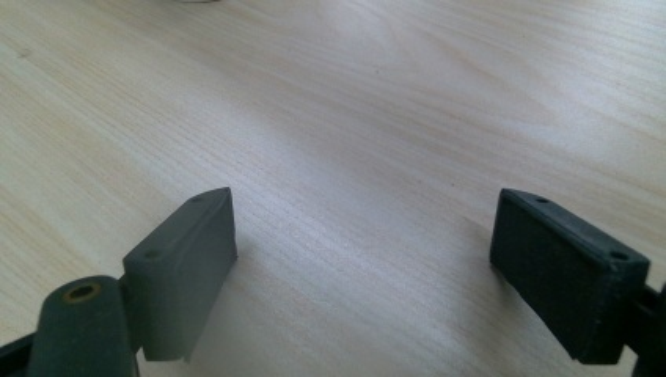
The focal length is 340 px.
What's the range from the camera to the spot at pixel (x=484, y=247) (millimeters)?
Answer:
104 millimeters, roughly.
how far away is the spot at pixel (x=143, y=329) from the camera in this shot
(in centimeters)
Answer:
The camera is 6.1 centimeters from the spot at pixel (x=143, y=329).
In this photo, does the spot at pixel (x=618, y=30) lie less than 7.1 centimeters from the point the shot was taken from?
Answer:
no
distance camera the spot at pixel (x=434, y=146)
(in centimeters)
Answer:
Estimated at 12.2 centimeters.
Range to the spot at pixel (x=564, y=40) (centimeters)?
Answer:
It's about 15.0 centimeters away.
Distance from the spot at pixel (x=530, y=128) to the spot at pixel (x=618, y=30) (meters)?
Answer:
approx 0.078 meters
